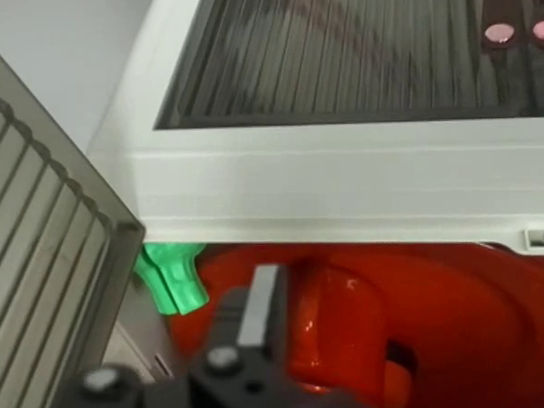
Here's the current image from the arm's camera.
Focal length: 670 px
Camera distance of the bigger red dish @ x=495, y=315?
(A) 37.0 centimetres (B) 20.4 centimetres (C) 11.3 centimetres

A

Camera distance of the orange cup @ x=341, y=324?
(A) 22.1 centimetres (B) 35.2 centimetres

B

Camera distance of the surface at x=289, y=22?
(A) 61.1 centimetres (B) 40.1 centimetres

B

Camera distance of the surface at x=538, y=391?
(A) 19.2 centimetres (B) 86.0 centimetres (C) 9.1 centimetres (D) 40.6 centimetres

D

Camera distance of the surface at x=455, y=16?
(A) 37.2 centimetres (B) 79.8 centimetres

A

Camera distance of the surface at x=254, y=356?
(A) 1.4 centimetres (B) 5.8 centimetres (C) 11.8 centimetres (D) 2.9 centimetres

C

